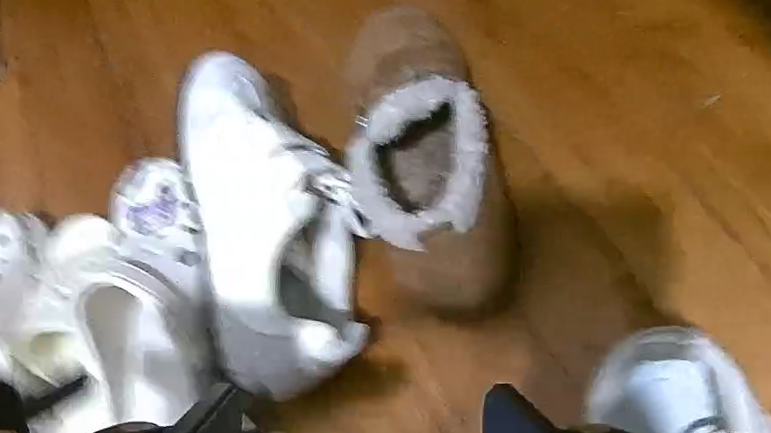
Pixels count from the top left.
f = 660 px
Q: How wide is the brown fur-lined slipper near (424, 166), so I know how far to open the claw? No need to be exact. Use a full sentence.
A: In reality, the brown fur-lined slipper near (424, 166) is 3 in wide.
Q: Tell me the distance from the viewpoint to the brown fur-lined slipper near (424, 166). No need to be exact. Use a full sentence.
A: Seen from the camera, the brown fur-lined slipper near (424, 166) lies at a depth of 15 in.
